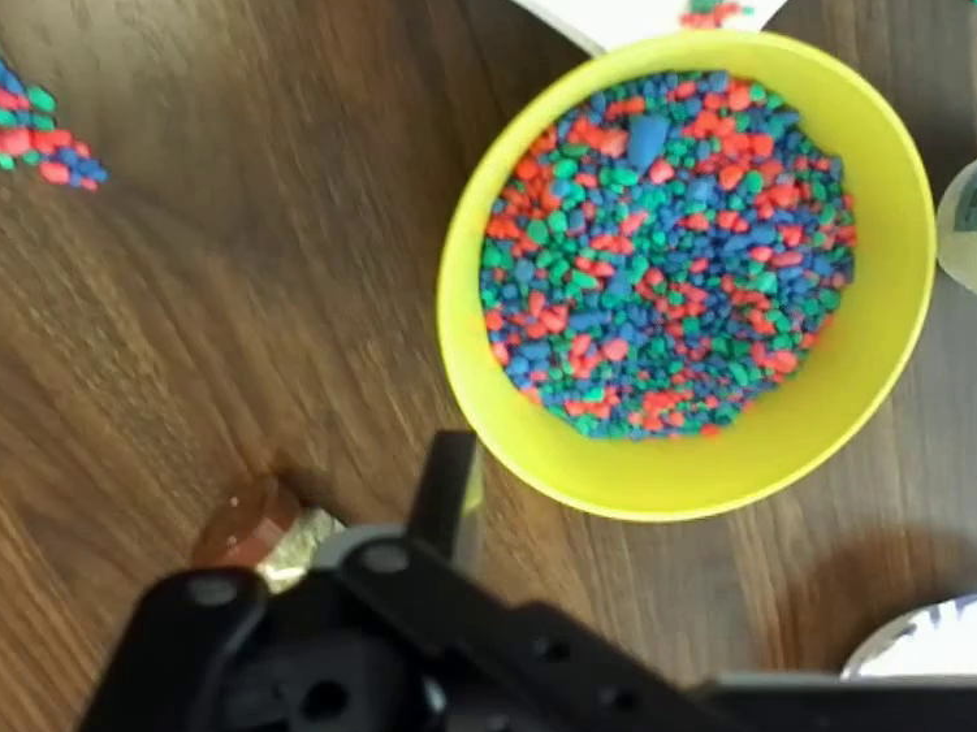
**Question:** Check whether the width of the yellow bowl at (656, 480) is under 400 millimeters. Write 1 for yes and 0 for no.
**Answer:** 1

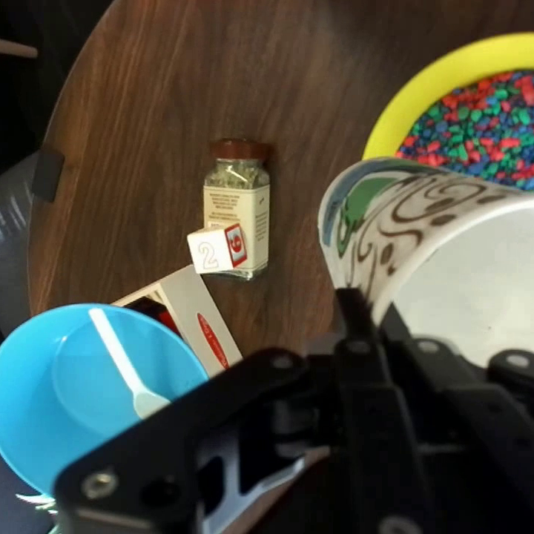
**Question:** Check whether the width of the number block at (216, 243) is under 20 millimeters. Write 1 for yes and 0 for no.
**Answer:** 0

